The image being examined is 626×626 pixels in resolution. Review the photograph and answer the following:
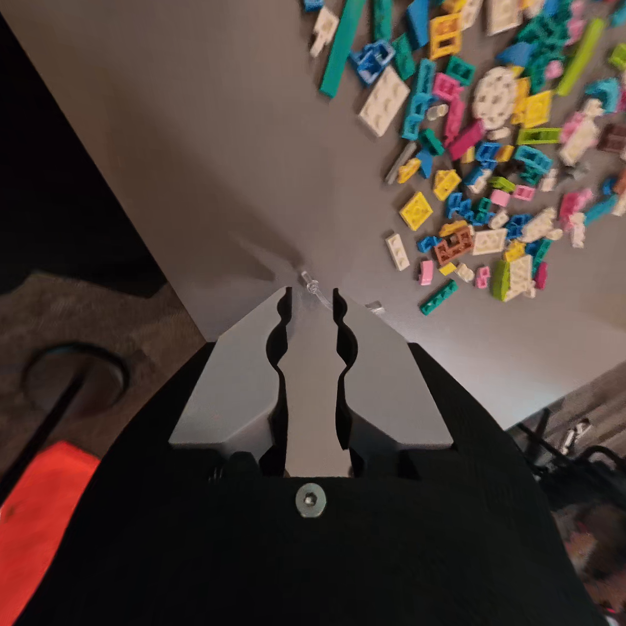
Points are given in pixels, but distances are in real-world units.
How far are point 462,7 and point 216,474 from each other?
21.5 centimetres

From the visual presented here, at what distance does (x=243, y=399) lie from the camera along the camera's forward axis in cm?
7.4

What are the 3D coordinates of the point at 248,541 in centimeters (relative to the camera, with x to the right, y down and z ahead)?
(-1.1, 3.9, 4.5)

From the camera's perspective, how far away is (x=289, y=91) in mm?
124

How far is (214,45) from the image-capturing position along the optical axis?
110mm

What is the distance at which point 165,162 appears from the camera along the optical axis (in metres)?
0.120

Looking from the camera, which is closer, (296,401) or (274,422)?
(274,422)

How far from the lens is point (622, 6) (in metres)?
0.153

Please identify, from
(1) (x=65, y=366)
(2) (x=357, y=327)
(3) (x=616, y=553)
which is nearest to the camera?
(2) (x=357, y=327)

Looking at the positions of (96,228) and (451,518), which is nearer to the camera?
(451,518)

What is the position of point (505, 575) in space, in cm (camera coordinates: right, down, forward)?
(3.0, 4.1, 4.1)

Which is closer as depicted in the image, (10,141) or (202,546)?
(202,546)

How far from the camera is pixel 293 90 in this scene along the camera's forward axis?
124 millimetres

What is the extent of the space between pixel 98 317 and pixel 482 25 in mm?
947

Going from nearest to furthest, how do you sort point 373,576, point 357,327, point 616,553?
point 373,576 < point 357,327 < point 616,553

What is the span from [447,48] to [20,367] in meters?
1.108

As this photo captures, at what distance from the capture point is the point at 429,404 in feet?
0.239

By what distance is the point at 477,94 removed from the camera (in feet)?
0.484

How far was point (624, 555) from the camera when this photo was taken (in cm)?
107.8

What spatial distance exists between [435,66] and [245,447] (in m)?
0.193

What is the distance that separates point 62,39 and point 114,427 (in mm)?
1097

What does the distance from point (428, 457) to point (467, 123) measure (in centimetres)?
18.4

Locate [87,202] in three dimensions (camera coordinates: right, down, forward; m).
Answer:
(-0.148, -0.072, 0.177)
